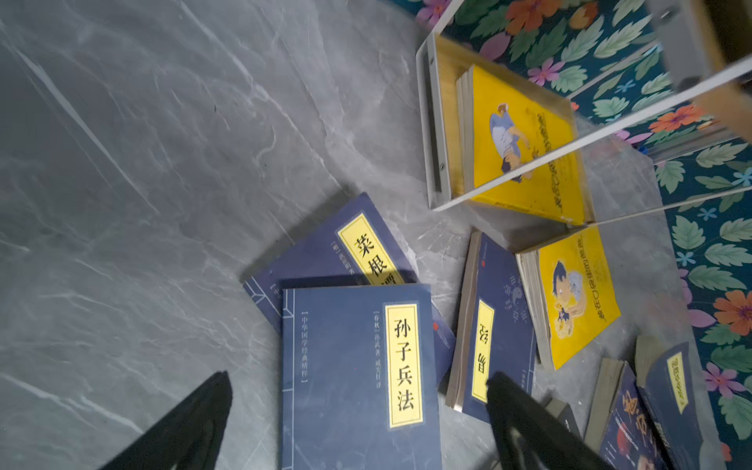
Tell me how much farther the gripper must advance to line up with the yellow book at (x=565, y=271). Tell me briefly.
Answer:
23.7 centimeters along the approach axis.
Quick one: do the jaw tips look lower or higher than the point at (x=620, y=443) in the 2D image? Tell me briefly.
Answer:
In the 2D image, the jaw tips appear higher than the point at (x=620, y=443).
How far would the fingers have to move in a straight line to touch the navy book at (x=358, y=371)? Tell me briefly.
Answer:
It's 13.1 centimeters.
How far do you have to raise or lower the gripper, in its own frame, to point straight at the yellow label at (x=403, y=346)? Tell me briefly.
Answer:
Shift 9.5 centimeters down.
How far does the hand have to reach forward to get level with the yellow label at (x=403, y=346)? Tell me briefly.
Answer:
That'd be 10.4 centimeters.
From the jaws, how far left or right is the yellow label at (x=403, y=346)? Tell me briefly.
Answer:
Approximately 3.9 centimeters to the right.
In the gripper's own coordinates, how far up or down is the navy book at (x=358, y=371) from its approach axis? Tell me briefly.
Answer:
It's 10.0 centimeters down in the gripper's frame.
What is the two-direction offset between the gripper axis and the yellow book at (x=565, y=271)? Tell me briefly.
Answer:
Go 28.5 centimeters to the right and 11.2 centimeters down.
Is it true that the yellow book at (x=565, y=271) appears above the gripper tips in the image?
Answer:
Yes.
